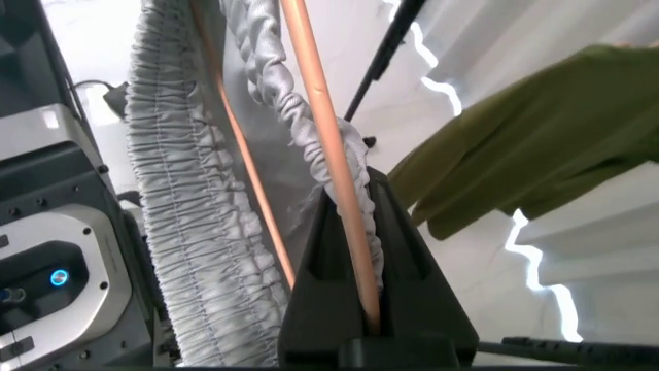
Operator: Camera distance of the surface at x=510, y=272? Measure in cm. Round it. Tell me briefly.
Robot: The camera is separated from the surface at x=510, y=272 by 131 centimetres.
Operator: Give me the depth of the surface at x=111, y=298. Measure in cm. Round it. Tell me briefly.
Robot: From the lens, the surface at x=111, y=298 is about 32 centimetres away.
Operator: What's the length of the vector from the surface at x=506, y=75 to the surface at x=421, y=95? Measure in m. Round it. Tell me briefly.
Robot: The distance of the surface at x=506, y=75 from the surface at x=421, y=95 is about 0.36 metres.
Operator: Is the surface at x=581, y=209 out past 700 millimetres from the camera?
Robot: Yes.
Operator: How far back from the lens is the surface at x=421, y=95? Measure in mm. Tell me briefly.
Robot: The surface at x=421, y=95 is at a depth of 1524 millimetres.
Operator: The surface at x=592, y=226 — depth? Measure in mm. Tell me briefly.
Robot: The depth of the surface at x=592, y=226 is 1117 millimetres.
